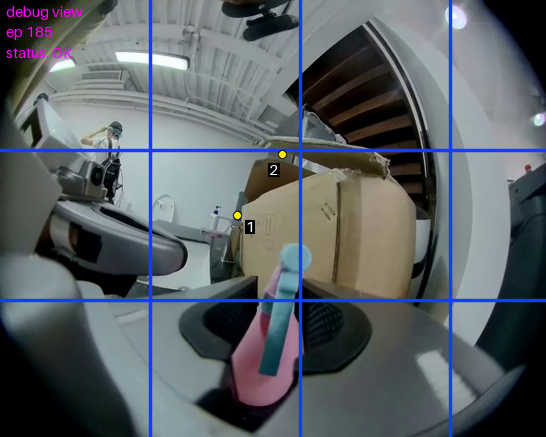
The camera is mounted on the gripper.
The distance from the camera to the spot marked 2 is 3ft.
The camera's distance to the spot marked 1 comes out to 8ft.
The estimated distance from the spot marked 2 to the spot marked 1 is 6ft.
